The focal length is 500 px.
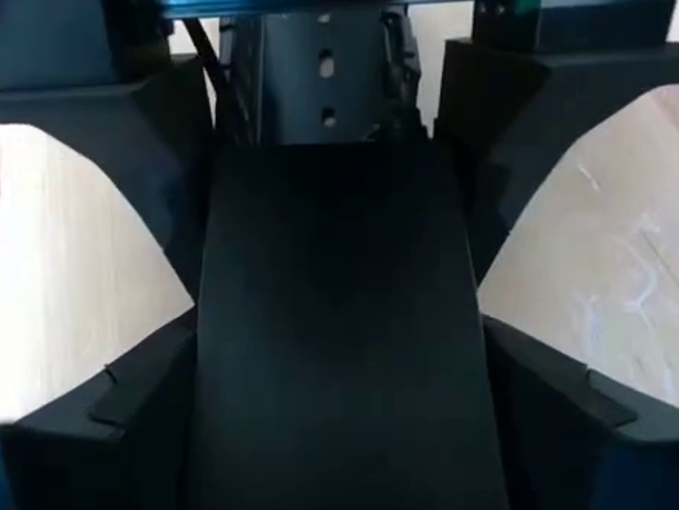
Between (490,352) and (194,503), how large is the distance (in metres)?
0.053

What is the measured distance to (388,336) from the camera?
0.083 metres

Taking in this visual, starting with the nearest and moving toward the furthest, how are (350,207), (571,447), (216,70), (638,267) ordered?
(571,447) → (350,207) → (216,70) → (638,267)

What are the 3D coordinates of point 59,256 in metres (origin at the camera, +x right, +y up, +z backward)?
(-0.091, -0.001, -0.155)

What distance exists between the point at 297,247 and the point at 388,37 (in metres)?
0.066

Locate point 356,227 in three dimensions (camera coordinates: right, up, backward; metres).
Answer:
(0.003, 0.005, -0.091)

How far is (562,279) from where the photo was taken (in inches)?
5.42

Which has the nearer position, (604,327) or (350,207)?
(350,207)

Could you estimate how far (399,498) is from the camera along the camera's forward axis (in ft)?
0.242

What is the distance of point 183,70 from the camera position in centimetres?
9.6

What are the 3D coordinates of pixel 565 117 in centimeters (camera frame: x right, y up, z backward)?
(3.8, 2.3, -8.8)

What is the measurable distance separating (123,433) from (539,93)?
0.256 ft

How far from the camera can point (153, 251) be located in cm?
15.2

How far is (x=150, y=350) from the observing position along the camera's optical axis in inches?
3.08

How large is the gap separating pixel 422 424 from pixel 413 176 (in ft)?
0.144

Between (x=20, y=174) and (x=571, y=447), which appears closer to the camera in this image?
(x=571, y=447)

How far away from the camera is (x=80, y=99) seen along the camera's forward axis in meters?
0.073

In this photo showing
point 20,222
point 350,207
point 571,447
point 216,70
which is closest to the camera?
point 571,447

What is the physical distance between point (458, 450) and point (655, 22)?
0.231 feet

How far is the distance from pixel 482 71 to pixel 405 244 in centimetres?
3.8

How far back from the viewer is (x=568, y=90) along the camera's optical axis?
0.082 metres

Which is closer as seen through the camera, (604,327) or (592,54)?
(592,54)

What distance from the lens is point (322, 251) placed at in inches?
3.50
